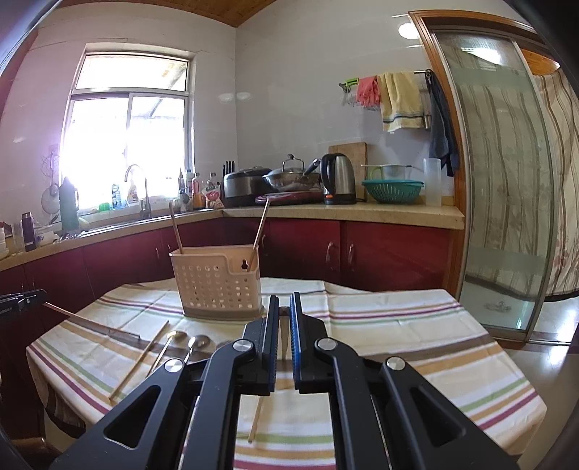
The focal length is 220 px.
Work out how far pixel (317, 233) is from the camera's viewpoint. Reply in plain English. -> Looking through the camera, pixel (317, 233) is about 0.817 m away.
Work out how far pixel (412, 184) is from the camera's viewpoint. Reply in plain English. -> Looking through the camera, pixel (412, 184) is about 0.803 m away.
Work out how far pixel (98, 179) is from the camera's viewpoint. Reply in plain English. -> Looking through the camera, pixel (98, 179) is about 1.128 m away.
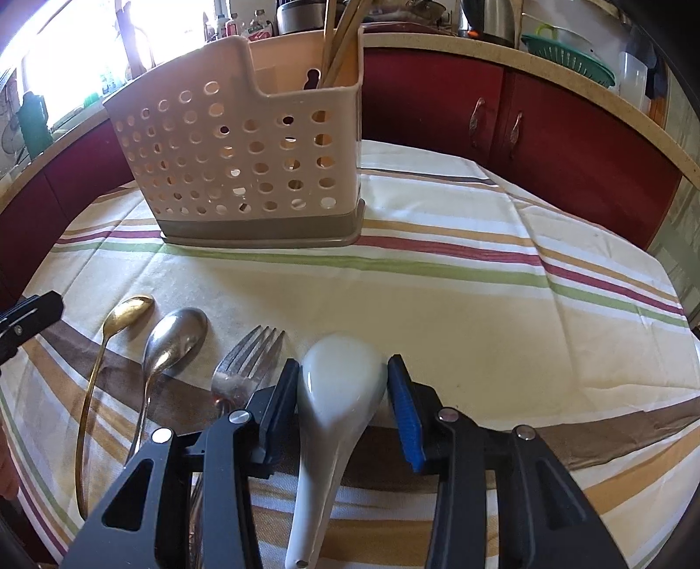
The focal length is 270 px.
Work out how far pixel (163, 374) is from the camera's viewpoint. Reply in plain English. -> Looking through the camera, pixel (163, 374) is about 0.127 m away.
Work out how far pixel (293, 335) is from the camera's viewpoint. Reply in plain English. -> Looking through the camera, pixel (293, 335) is about 0.142 m away.
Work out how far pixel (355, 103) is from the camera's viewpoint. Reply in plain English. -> Looking through the camera, pixel (355, 103) is about 0.114 m away.
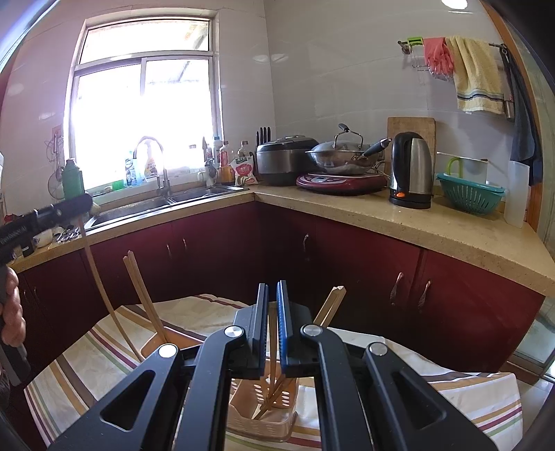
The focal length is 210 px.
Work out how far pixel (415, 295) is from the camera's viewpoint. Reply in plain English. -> Looking through the camera, pixel (415, 295) is about 0.430 m away.
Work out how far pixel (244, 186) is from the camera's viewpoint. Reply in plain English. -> Looking through the camera, pixel (244, 186) is about 1.104 m away.
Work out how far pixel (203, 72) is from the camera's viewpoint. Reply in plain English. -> Looking through the camera, pixel (203, 72) is about 1.210 m away.
